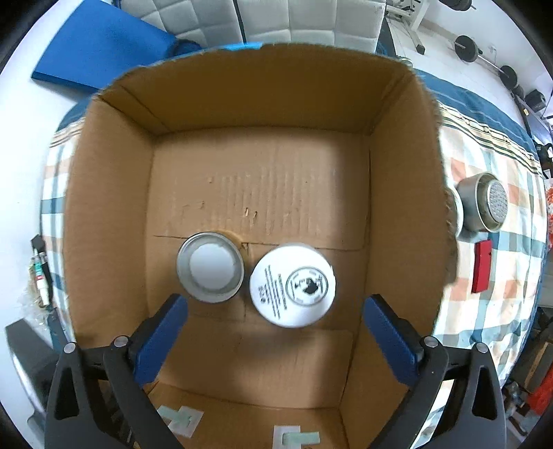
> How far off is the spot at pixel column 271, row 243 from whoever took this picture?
roughly 199 millimeters
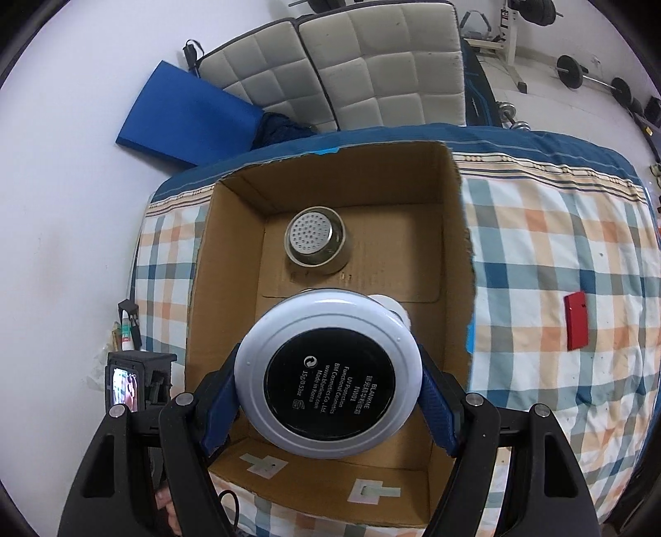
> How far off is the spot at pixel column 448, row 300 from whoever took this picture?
roughly 242 millimeters
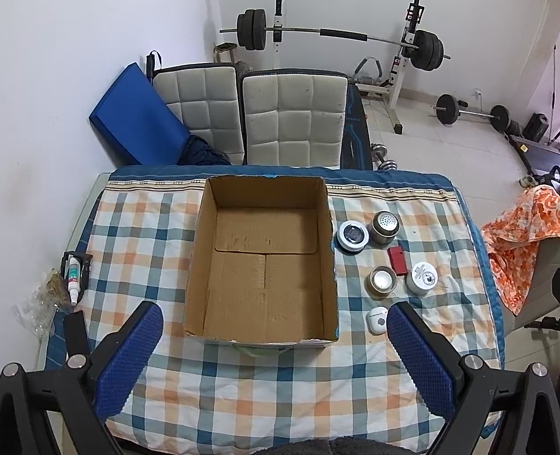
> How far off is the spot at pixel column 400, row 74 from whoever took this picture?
roughly 1829 millimeters
